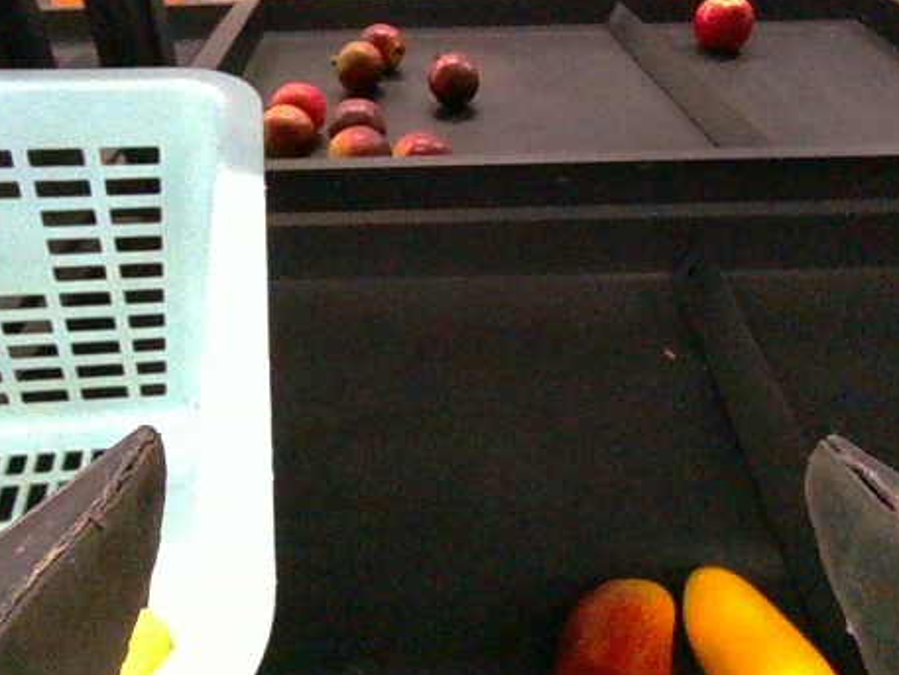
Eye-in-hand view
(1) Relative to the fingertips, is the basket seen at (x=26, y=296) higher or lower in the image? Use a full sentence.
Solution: In the image, the basket seen at (x=26, y=296) appears higher than the fingertips.
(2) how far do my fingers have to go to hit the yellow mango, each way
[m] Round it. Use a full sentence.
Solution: The move that takes the tool tip to the yellow mango, in its own frame, is 0.18 metres right, 0.33 metres down and 0.19 metres forward.
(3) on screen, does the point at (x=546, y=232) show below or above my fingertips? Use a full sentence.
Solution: In the frame, the point at (x=546, y=232) is above the fingertips.
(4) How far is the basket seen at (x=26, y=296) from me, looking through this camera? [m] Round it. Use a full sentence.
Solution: The basket is at a depth of 0.39 metres.
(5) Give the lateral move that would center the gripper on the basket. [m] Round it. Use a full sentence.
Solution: The lateral move that lines the hand up with the basket is 0.21 metres left.
